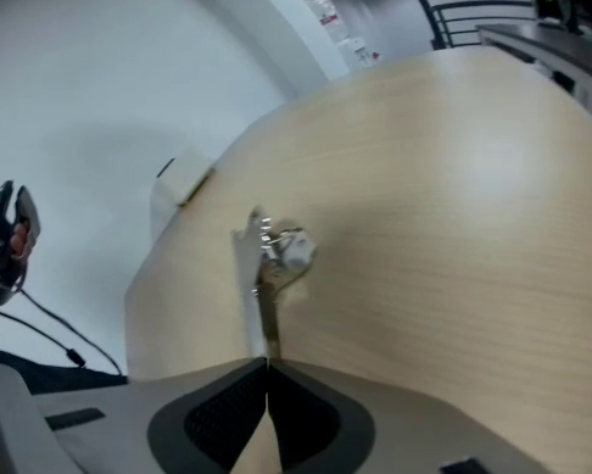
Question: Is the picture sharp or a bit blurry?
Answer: The picture is a bit blurry, including around the metallic item in the middle.

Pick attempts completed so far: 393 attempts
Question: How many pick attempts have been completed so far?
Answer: So far, 393 attempts have been completed.

Question: What's the depth of the spot at [179, 187] in this frame (centimetres)? No need to be exact. Answer in a sentence.
Answer: The distance from the camera to the spot at [179, 187] is 56 cm.

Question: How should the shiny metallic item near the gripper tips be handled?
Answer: Grip it gently but firmly.

Question: Depth difference? the surface at [144, 185] vs. the surface at [305, 243]. I need it in centimetres. No need to be exact. Answer in a sentence.
Answer: How much farther the surface at [144, 185] is than the surface at [305, 243] from the camera: 35 cm.

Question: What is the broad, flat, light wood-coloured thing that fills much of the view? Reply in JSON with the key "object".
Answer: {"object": "tabletop"}

Question: So how far away from us is the surface at [224, 99] in this picture (centimetres)? No need to be exact. Answer in a sentence.
Answer: The camera is separated from the surface at [224, 99] by 76 cm.

